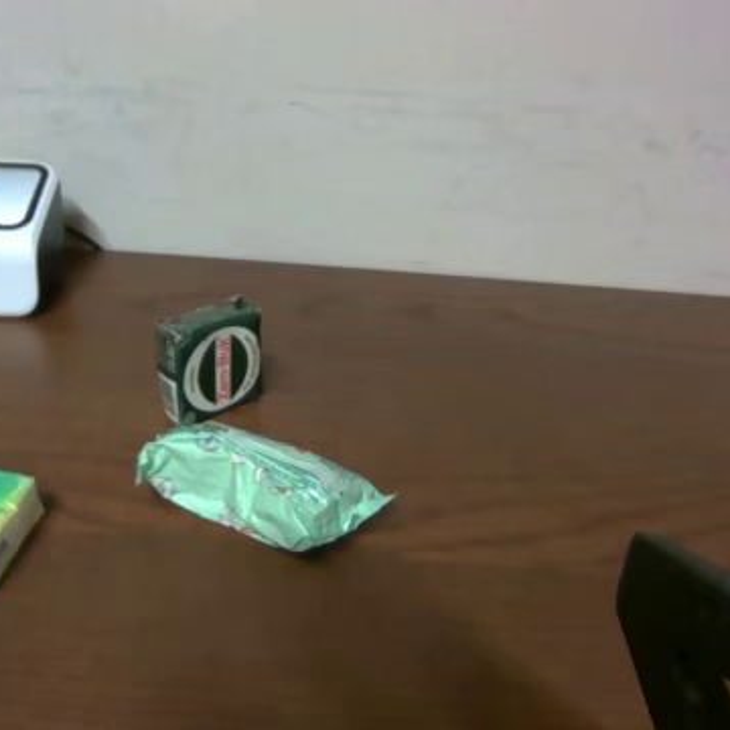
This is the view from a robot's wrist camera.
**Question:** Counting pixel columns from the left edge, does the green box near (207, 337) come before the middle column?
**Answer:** yes

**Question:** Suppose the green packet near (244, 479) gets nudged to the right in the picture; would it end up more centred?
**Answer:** yes

